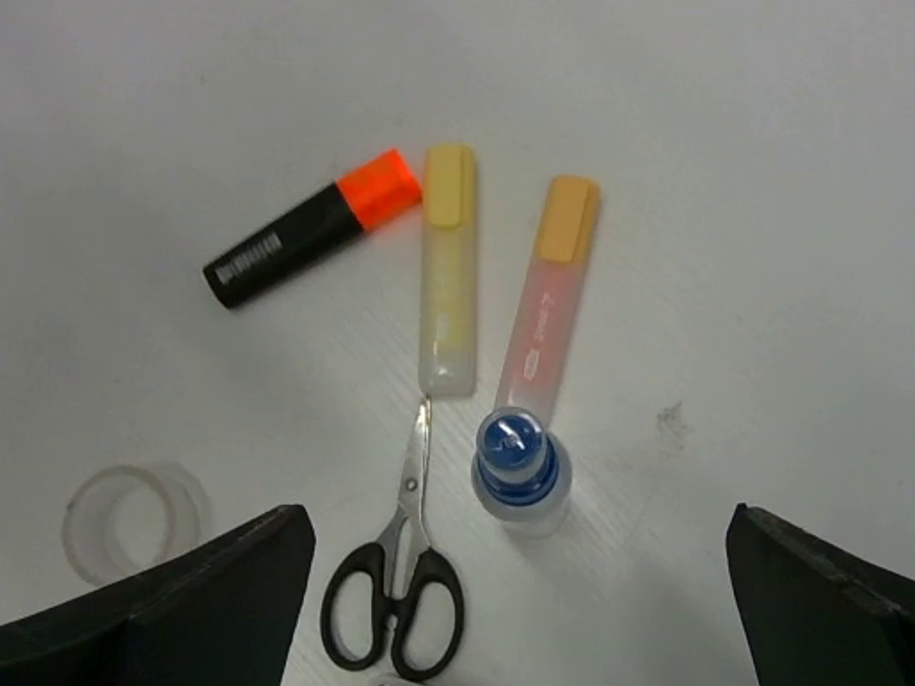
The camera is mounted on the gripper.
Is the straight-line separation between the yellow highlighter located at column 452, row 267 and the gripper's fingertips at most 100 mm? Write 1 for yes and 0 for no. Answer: 0
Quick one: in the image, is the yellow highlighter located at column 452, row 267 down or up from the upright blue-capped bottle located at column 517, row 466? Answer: Up.
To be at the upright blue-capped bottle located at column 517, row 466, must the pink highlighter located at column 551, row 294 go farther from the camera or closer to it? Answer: Closer.
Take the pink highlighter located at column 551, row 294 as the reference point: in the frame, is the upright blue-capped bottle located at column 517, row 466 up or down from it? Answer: Down.
